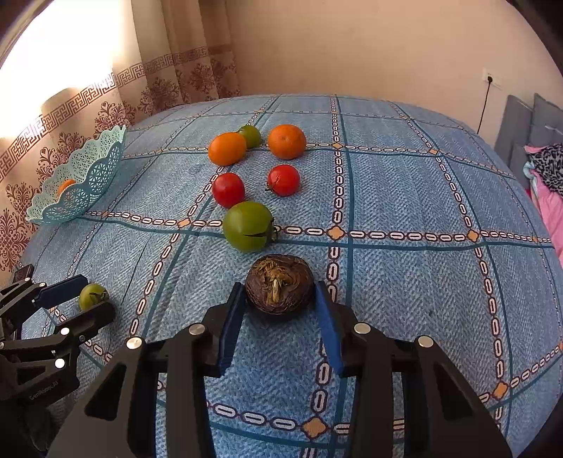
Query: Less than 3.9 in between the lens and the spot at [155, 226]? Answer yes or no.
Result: No.
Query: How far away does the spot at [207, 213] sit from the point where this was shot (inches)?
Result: The depth of the spot at [207, 213] is 7 in.
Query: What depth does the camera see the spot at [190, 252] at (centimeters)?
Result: The distance between the lens and the spot at [190, 252] is 16 cm.
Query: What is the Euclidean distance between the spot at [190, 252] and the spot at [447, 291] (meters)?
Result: As the crow flies, the spot at [190, 252] to the spot at [447, 291] is 0.19 m.
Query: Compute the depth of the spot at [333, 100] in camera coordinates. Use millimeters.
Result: The distance between the lens and the spot at [333, 100] is 367 mm.
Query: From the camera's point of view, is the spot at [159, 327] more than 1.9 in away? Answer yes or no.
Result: Yes.
